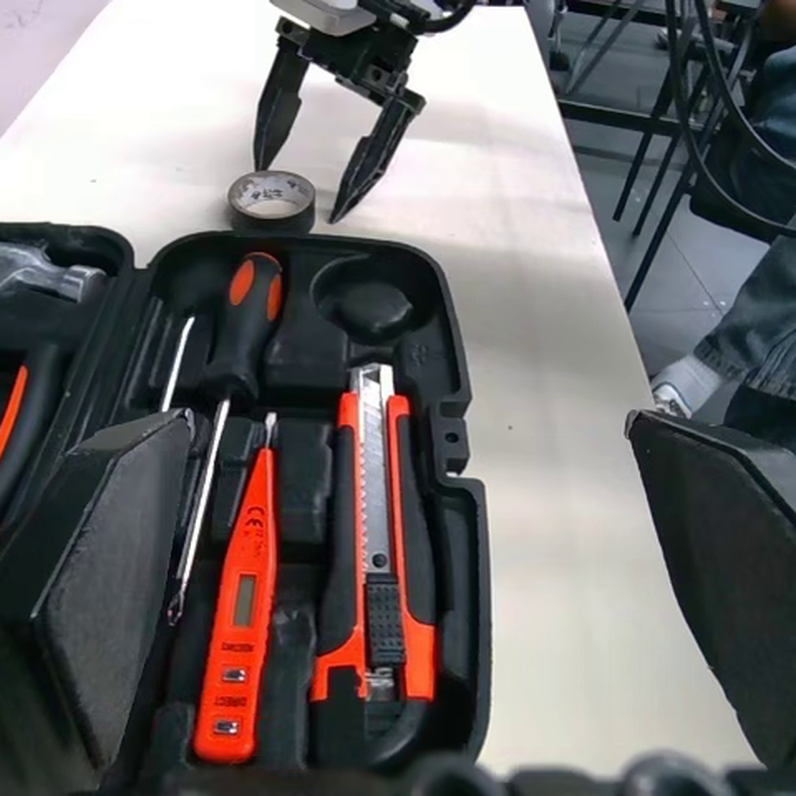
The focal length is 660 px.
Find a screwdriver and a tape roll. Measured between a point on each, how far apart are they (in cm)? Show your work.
Screwdriver: pixel (251, 310), depth ~ 28.8 cm
Tape roll: pixel (269, 199), depth ~ 36.4 cm
Difference in the image plane ~ 7.3 cm
Depth difference = 36.4 - 28.8 = 7.6 cm
Distance = sqrt(difference in the image plane**2 + depth difference**2) = sqrt(7.3**2 + 7.6**2) = 10.5 cm
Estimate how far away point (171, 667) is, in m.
0.195
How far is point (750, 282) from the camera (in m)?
0.945
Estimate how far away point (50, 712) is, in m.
0.063
